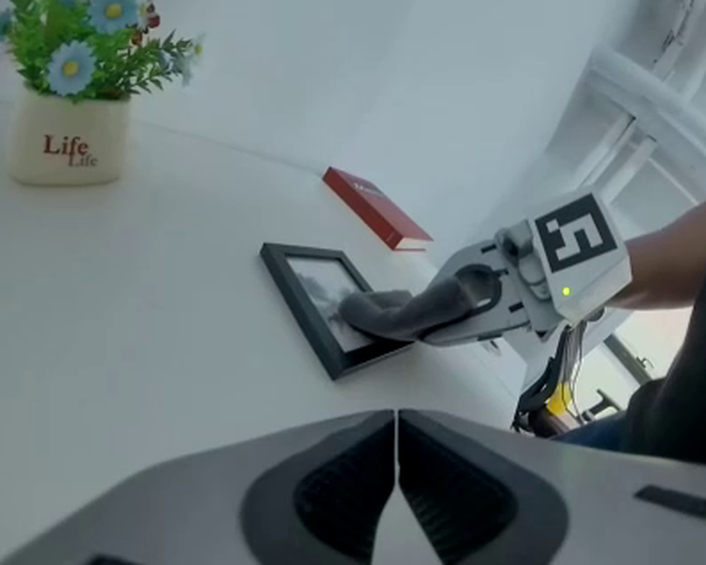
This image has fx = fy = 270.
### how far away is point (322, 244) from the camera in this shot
35.9 cm

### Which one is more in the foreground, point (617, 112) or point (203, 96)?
point (203, 96)

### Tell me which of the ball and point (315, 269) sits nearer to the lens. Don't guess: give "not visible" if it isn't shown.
not visible

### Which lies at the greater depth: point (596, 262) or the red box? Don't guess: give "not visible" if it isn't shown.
the red box

